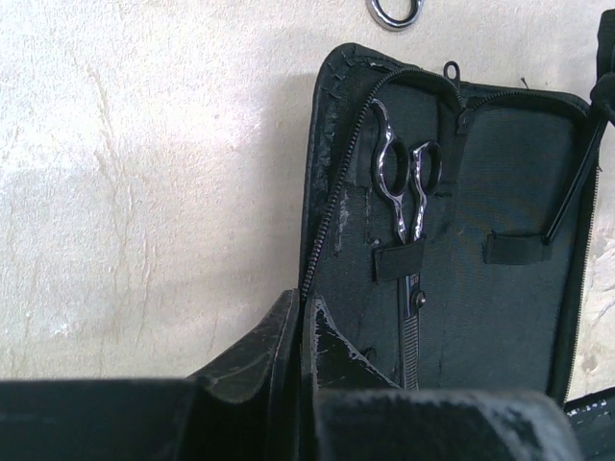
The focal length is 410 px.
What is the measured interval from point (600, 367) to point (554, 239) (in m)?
0.111

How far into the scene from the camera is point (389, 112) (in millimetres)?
186

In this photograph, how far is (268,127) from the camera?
0.617 ft

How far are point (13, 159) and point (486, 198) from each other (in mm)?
221

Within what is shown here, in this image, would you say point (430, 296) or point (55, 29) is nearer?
point (55, 29)

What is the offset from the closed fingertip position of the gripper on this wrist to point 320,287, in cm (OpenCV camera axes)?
(0.7, -0.1, 2.6)

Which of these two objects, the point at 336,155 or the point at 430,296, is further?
the point at 430,296

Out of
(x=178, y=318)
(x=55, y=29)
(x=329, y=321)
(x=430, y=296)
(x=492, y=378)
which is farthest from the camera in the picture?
(x=492, y=378)

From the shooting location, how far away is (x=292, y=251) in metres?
0.201

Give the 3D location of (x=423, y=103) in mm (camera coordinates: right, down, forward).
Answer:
(55, -61, 195)

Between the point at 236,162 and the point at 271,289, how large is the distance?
0.062m

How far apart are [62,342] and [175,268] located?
0.056 m

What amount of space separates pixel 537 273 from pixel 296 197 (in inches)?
6.13

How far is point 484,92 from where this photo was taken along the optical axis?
207mm

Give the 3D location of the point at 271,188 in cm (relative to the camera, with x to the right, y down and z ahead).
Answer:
(-1.7, -1.9, 19.3)

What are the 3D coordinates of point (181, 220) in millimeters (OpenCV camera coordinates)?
(-56, -4, 185)

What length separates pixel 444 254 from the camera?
0.722ft

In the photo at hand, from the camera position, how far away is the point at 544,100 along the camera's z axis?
0.212 metres

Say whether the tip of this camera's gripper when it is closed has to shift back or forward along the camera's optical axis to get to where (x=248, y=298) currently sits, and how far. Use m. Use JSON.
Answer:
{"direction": "forward", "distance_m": 0.050}

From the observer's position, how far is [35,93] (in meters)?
0.163

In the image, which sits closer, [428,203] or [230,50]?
[230,50]

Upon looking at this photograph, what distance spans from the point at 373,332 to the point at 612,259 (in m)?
0.177

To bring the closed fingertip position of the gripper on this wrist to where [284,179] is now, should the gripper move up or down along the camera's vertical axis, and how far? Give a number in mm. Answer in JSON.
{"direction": "up", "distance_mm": 50}

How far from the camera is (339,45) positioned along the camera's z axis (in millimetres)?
177

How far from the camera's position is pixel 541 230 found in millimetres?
235

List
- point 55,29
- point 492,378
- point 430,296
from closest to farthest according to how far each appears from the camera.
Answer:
point 55,29 < point 430,296 < point 492,378

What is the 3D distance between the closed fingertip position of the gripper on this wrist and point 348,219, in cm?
4.9
